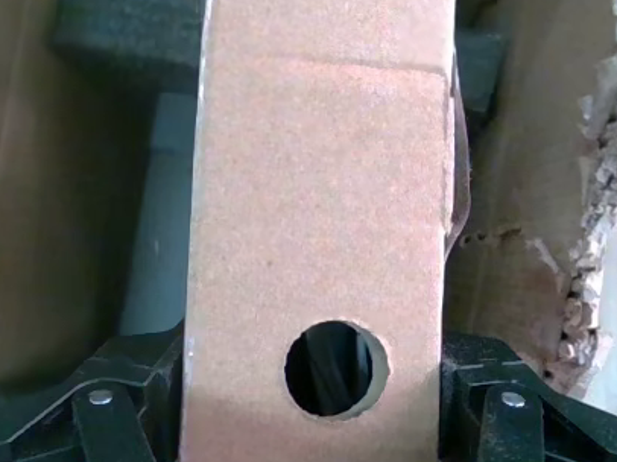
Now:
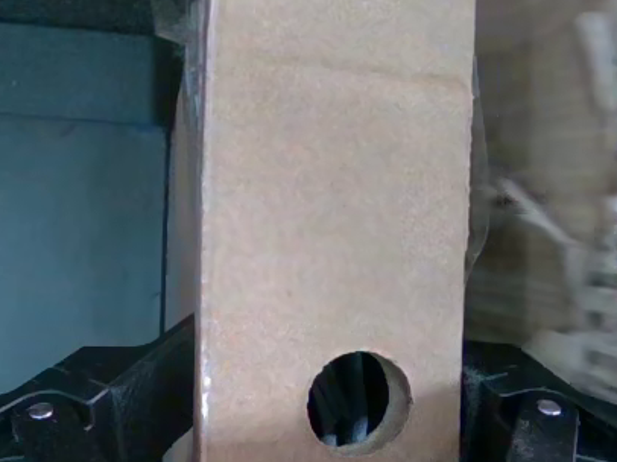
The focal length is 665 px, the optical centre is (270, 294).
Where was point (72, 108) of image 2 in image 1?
hidden
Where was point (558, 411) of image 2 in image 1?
on the gripper
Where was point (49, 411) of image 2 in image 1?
on the gripper
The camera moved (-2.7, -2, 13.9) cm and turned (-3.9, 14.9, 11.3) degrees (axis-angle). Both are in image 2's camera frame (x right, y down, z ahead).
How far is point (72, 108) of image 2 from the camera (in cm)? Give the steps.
In image 1: hidden, so can't triangulate
Estimated depth ≈ 31.1 cm
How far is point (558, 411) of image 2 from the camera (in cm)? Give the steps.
In image 1: it moves with the camera, so can't triangulate
Estimated depth ≈ 11.1 cm
